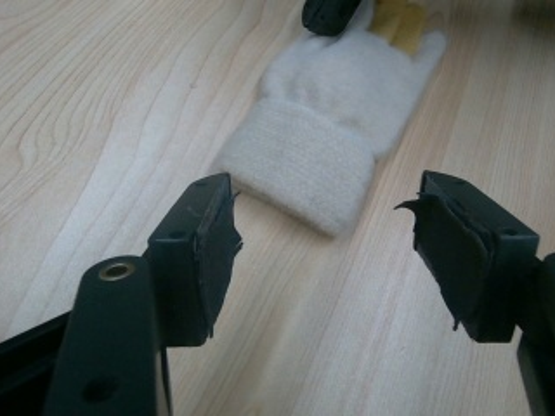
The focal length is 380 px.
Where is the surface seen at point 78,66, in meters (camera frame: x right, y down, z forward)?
(-0.112, -0.080, 0.220)

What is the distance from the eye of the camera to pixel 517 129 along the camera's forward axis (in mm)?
241

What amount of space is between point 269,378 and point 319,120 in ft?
0.42

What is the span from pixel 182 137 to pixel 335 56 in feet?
0.33

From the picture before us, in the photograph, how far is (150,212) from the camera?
7.30 inches

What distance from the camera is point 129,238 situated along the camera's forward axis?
17.9cm

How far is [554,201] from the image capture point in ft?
0.71

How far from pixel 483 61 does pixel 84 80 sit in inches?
10.47

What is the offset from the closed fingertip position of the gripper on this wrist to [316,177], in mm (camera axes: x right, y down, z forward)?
(8, -10, 79)

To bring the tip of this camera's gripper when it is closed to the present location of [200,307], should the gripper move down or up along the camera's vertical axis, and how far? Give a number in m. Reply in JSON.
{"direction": "down", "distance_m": 0.025}

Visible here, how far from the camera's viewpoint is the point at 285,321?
0.559 feet

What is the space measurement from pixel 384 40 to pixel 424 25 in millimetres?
49

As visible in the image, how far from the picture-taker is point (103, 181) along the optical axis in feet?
0.62

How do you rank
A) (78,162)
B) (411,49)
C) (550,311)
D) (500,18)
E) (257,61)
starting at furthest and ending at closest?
(500,18) > (411,49) > (257,61) > (78,162) > (550,311)

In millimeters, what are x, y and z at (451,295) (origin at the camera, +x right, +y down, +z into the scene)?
(42, 21, 87)

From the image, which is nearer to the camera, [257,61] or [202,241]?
[202,241]

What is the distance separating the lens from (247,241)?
185mm

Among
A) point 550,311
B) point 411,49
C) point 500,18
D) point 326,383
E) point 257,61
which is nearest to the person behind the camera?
point 550,311

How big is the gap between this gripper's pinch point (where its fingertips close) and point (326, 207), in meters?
0.08

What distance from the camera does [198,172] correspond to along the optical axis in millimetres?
198

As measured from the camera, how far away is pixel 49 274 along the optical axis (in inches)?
6.62

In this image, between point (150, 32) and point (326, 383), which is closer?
point (326, 383)

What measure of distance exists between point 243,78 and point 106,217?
0.371ft

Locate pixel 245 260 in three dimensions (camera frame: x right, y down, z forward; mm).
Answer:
(-15, 25, 181)

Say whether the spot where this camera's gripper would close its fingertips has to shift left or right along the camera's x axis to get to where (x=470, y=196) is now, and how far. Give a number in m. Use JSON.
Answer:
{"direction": "right", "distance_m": 0.035}

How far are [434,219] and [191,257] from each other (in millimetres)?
61

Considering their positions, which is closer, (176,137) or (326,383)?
(326,383)
